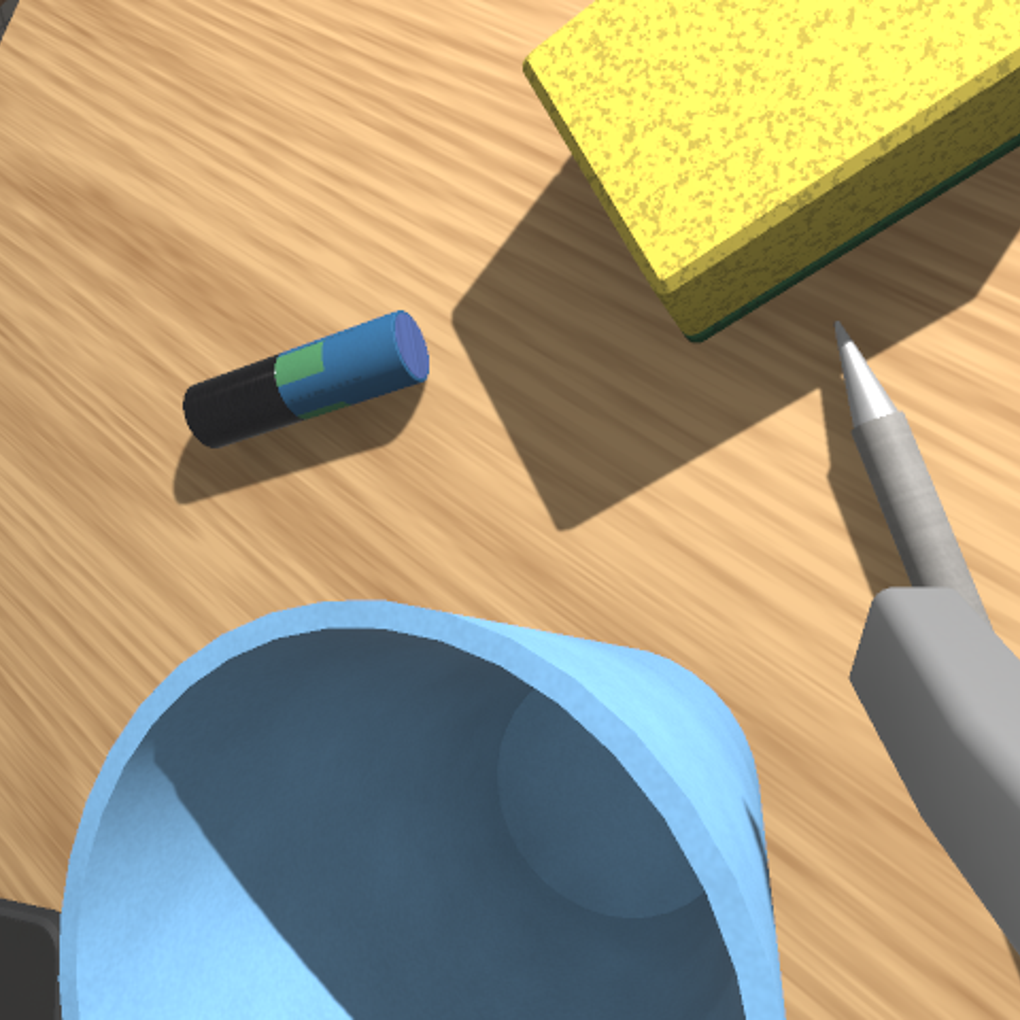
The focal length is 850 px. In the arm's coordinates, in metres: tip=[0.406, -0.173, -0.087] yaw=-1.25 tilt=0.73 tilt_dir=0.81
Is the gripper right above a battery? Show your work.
Battery: at (309, 381)
Spot straight below the gripper: (418, 634)
Gap right in the picture ≈ -0.075 m
Gap up in the picture ≈ 0.054 m
Picture right, in the arm's axes = (cos(yaw), sin(yaw)) = (cos(-1.25), sin(-1.25)) = (0.315, -0.949)
Picture up, in the arm's axes = (-sin(yaw), cos(yaw)) = (0.949, 0.315)
Move = gap right * picture right + gap up * picture up = -0.075 * (0.315, -0.949) + 0.054 * (0.949, 0.315) = (0.028, 0.088) m
New position = tip + move = (0.406, -0.173) + (0.028, 0.088) = (0.434, -0.085) m
Length of the move = sqrt(0.028^2 + 0.088^2) = 0.092 m
Lined up (within 0.02 m)? 0.092 >= 0.02, so no
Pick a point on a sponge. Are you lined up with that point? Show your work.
Sponge: at (804, 122)
Spot straight below the gripper: (418, 634)
Gap right in the picture ≈ 0.042 m
Gap up in the picture ≈ 0.085 m
Picture right, in the arm's axes = (cos(yaw), sin(yaw)) = (cos(-1.25), sin(-1.25)) = (0.315, -0.949)
Picture up, in the arm's axes = (-sin(yaw), cos(yaw)) = (0.949, 0.315)
Move = gap right * picture right + gap up * picture up = 0.042 * (0.315, -0.949) + 0.085 * (0.949, 0.315) = (0.094, -0.013) m
New position = tip + move = (0.406, -0.173) + (0.094, -0.013) = (0.500, -0.186) m
Length of the move = sqrt(0.094^2 + (-0.013)^2) = 0.095 m
Lined up (within 0.02 m)? 0.095 >= 0.02, so no
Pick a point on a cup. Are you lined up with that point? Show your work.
Cup: at (421, 834)
Spot straight below the gripper: (418, 634)
Gap right in the picture ≈ -0.033 m
Gap up in the picture ≈ -0.045 m
Picture right, in the arm's axes = (cos(yaw), sin(yaw)) = (cos(-1.25), sin(-1.25)) = (0.315, -0.949)
Picture up, in the arm's axes = (-sin(yaw), cos(yaw)) = (0.949, 0.315)
Move = gap right * picture right + gap up * picture up = -0.033 * (0.315, -0.949) + (-0.045) * (0.949, 0.315) = (-0.053, 0.017) m
New position = tip + move = (0.406, -0.173) + (-0.053, 0.017) = (0.353, -0.156) m
Length of the move = sqrt((-0.053)^2 + 0.017^2) = 0.056 m
Lined up (within 0.02 m)? 0.056 >= 0.02, so no
